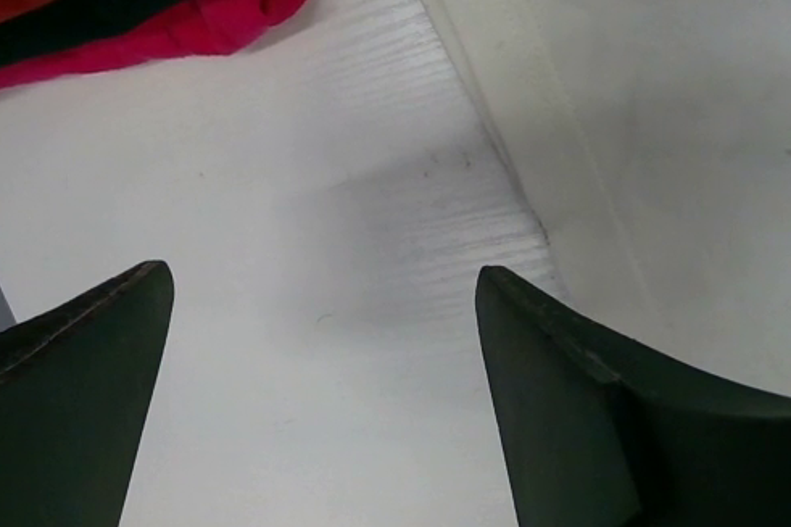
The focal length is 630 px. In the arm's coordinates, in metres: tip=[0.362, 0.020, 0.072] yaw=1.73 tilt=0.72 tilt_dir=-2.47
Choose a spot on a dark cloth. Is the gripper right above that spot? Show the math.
Dark cloth: at (103, 8)
Where the gripper would land: (400, 213)
Gap right in the picture ≈ -0.070 m
Gap up in the picture ≈ 0.062 m
Picture right, in the arm's axes = (cos(yaw), sin(yaw)) = (cos(1.73), sin(1.73)) = (-0.159, 0.987)
Picture up, in the arm's axes = (-sin(yaw), cos(yaw)) = (-0.987, -0.159)
Move = gap right × picture right + gap up × picture up = -0.070 × (-0.159, 0.987) + 0.062 × (-0.987, -0.159) = (-0.050, -0.079) m
Target = tip + move = (0.362, 0.020) + (-0.050, -0.079) = (0.312, -0.059) m
Distance to move = √((-0.050)² + (-0.079)²) = 0.093 m
Lined up (within 0.02 m)? 0.093 ≥ 0.02, so no
